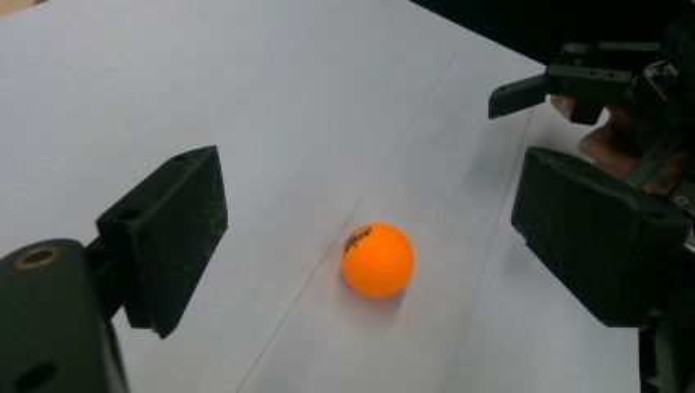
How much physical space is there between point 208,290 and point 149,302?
12.7 cm

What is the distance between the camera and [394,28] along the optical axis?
37.6 cm

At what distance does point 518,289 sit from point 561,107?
139 mm

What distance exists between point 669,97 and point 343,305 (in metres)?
0.23

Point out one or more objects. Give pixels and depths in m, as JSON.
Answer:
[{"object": "ball", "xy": [377, 261], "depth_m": 0.179}]

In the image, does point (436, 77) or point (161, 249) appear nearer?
point (161, 249)

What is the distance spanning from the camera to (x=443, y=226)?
0.25 m

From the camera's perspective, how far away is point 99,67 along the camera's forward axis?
0.837ft

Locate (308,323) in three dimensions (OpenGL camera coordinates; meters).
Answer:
(-0.021, -0.068, -0.190)

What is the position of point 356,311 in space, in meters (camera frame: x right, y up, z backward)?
(0.005, -0.064, -0.199)

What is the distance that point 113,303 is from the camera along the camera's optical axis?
66mm

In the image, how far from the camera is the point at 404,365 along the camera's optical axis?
189mm

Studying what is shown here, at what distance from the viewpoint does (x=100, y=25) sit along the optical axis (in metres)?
0.28

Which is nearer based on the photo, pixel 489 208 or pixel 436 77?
pixel 489 208

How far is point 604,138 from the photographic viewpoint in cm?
25.3

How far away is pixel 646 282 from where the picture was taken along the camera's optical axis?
68 mm

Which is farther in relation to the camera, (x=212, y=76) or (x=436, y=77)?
(x=436, y=77)

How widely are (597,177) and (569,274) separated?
2.3 cm
